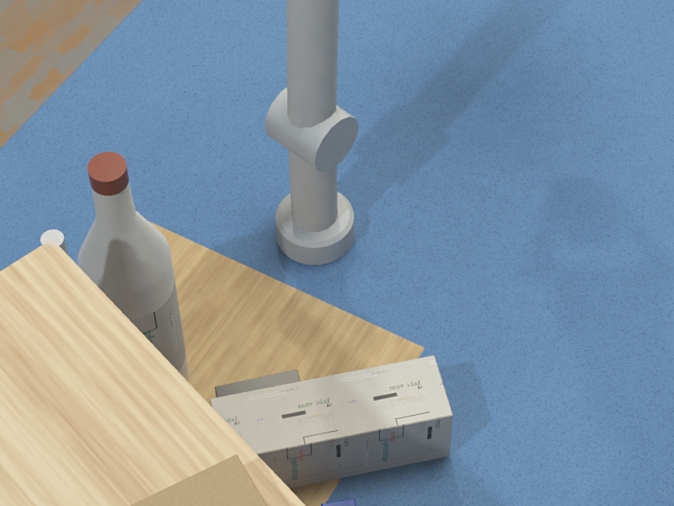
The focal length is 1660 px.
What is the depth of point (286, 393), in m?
1.418
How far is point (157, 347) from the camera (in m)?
1.412
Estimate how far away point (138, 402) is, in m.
1.136
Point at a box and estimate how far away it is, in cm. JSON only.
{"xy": [345, 422], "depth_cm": 140.0}
